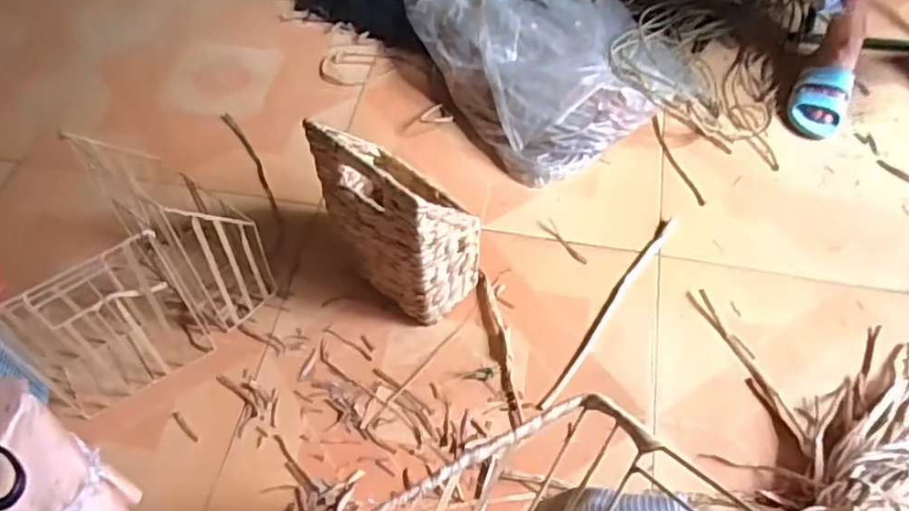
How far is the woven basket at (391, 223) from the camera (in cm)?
93.1
